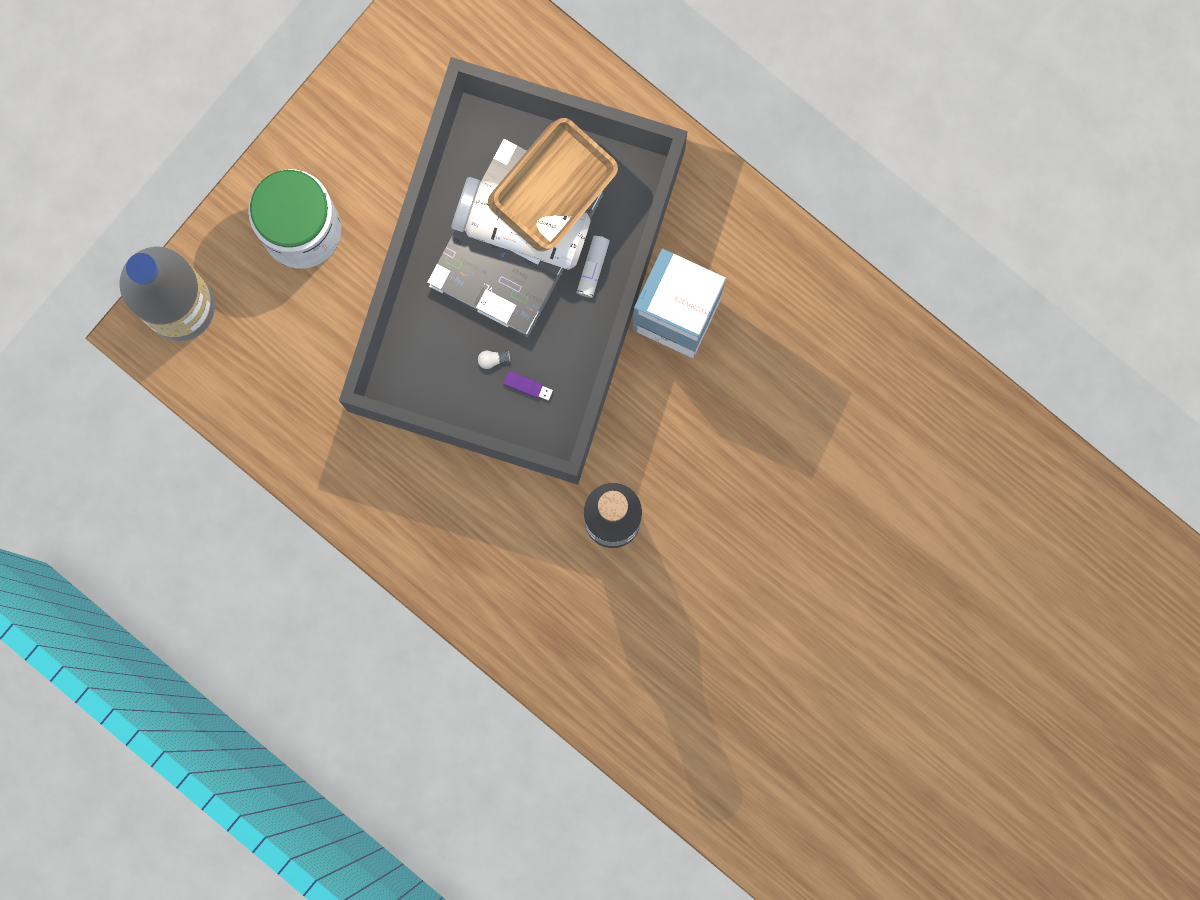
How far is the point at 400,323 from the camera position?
11.899 ft

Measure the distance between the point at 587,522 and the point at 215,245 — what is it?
20.74 inches

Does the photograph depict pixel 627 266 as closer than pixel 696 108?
Yes

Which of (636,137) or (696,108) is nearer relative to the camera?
(636,137)

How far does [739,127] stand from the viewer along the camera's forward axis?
4503 mm

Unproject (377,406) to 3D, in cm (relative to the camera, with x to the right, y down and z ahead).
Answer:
(-23.1, -4.5, 350.2)

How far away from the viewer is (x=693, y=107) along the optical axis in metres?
4.50

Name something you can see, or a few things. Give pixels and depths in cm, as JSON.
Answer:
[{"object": "bottle", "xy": [167, 294], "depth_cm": 341.0}, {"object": "jar", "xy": [295, 218], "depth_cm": 348.5}]

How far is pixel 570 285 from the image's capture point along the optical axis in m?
3.63

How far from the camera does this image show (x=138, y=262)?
3332 mm

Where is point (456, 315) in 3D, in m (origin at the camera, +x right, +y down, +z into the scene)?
(-0.154, -0.145, 3.627)

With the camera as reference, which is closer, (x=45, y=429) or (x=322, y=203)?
(x=322, y=203)

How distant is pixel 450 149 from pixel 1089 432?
1195 mm

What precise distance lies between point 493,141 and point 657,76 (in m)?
0.90

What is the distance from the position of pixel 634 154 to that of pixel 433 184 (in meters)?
0.22

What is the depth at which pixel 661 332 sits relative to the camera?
3.53 meters

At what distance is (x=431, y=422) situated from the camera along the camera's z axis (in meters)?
3.50

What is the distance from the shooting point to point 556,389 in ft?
11.88
